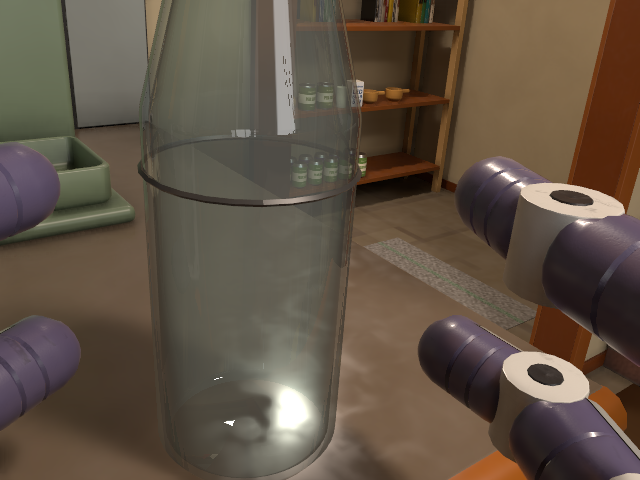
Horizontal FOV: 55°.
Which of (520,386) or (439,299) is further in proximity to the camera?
(439,299)

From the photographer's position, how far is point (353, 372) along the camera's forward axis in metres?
0.309

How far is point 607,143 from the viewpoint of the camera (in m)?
1.524

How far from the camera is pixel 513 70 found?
2850 mm

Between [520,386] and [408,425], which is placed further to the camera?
[408,425]

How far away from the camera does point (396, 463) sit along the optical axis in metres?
0.253

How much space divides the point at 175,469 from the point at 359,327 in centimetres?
13.8

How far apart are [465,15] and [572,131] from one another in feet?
2.520

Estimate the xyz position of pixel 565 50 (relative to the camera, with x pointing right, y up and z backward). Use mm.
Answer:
(1057, 816, -2621)

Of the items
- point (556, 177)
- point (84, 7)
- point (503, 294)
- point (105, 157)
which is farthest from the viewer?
point (556, 177)

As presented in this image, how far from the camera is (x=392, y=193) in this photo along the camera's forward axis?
322.0cm

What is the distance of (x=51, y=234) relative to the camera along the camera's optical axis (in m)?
0.429

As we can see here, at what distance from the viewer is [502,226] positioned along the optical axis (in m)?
0.167

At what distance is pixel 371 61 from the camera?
3.067 metres

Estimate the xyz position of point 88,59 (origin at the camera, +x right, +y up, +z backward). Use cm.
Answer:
(-25.7, 20.1, -67.7)

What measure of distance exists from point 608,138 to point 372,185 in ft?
6.078

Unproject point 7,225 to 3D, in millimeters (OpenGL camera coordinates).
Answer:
(-84, 4, -164)

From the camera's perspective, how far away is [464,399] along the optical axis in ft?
0.655

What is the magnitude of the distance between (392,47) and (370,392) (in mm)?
3031

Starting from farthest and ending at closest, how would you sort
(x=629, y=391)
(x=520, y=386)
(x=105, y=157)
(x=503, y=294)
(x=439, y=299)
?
(x=503, y=294)
(x=629, y=391)
(x=105, y=157)
(x=439, y=299)
(x=520, y=386)

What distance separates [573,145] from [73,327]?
269.8 cm

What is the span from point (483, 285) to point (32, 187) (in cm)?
226.3
